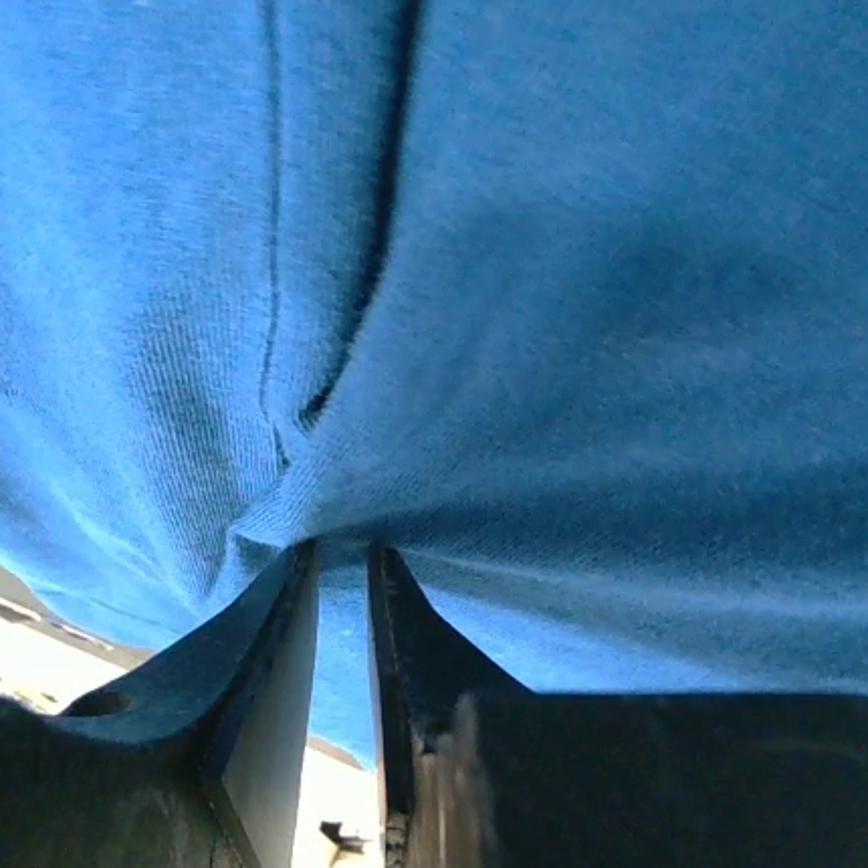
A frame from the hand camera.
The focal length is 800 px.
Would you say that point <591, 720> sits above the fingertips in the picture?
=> no
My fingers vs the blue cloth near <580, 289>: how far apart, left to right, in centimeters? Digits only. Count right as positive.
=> 3.0
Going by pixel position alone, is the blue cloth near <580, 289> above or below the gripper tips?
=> above
